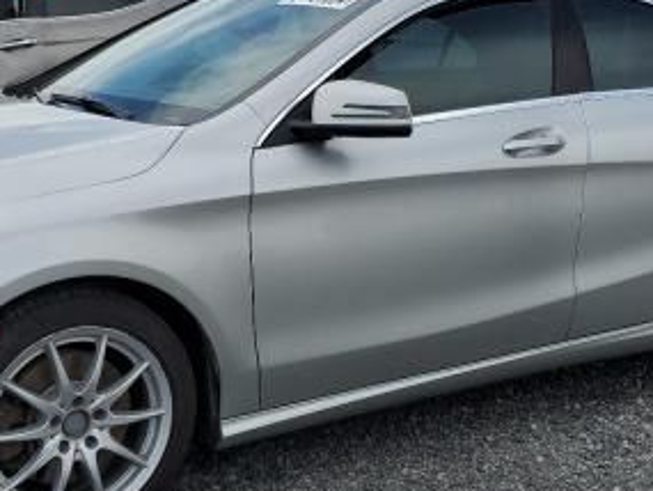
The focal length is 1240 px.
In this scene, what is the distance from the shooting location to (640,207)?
14.5ft

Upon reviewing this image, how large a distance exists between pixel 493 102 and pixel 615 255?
2.41 ft

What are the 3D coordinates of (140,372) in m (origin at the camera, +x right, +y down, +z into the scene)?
(-0.53, 0.36, 3.49)

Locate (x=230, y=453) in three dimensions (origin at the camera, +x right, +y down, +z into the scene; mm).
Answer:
(-327, 704, 4187)

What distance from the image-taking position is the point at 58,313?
3.31 meters

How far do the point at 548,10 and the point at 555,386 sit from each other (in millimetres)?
1451

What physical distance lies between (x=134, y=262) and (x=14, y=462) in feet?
2.14

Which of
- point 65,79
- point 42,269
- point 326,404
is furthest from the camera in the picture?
point 65,79

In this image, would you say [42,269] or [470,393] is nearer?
[42,269]

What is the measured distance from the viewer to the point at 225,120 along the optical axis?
3.68 m

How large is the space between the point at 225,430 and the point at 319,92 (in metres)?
1.04

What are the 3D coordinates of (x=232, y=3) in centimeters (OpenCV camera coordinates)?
(-35, -89, 459)

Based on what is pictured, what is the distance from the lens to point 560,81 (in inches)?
171

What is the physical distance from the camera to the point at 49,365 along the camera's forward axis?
11.2ft

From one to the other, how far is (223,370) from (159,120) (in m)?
0.80

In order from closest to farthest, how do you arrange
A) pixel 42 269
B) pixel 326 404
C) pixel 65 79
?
pixel 42 269, pixel 326 404, pixel 65 79

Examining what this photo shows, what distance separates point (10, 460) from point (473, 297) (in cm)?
157

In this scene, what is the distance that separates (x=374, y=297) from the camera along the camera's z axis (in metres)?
3.85

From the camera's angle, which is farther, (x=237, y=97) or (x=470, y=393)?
(x=470, y=393)

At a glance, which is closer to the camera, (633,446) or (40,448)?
(40,448)

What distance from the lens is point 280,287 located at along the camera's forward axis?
366 cm

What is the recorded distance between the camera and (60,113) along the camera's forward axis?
4.03m

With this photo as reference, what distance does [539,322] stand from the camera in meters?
4.25
